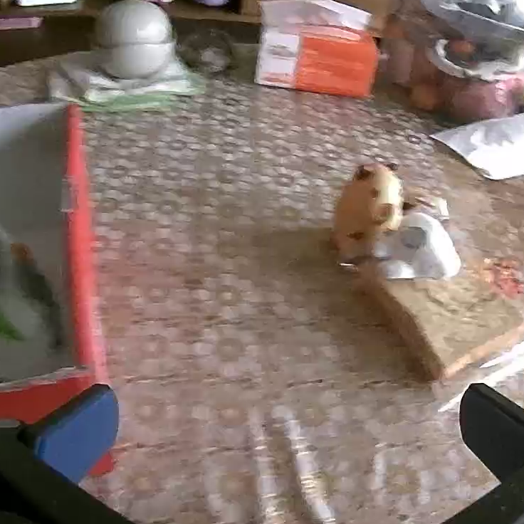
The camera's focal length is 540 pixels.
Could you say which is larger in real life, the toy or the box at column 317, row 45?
box
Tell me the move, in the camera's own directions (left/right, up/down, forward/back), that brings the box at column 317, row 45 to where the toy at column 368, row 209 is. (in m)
right 0.025, then down 0.201, then back 0.183
